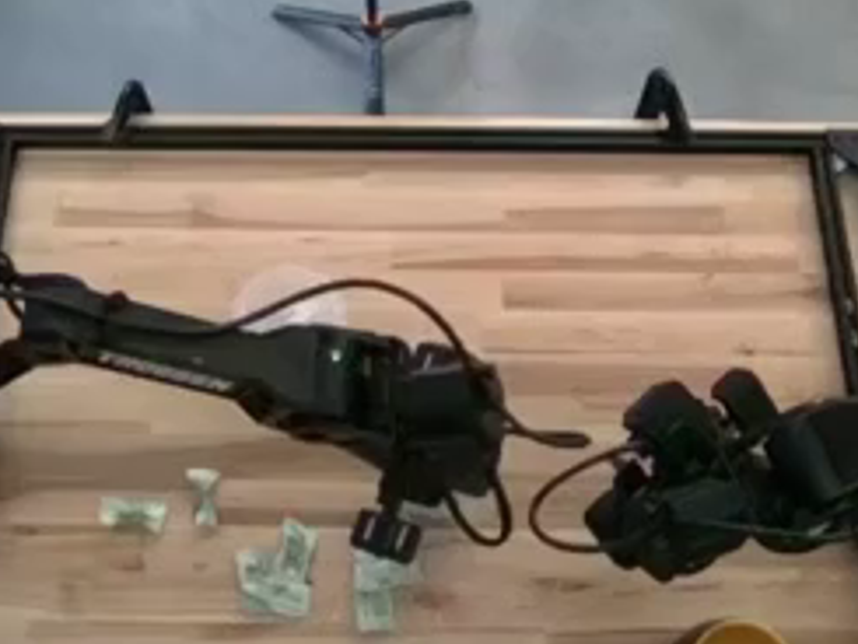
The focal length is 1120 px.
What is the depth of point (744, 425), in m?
0.91
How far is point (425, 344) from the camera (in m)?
0.94
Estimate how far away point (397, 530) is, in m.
0.89
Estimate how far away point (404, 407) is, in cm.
79.4
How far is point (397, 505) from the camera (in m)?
0.91
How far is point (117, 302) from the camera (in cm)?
71.0
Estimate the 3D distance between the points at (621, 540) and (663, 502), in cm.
11.1
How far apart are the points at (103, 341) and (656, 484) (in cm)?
45.8
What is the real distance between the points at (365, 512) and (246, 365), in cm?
22.1
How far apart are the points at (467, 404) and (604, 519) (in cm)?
17.7
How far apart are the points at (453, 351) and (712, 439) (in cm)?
21.6
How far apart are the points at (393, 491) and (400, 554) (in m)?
0.05
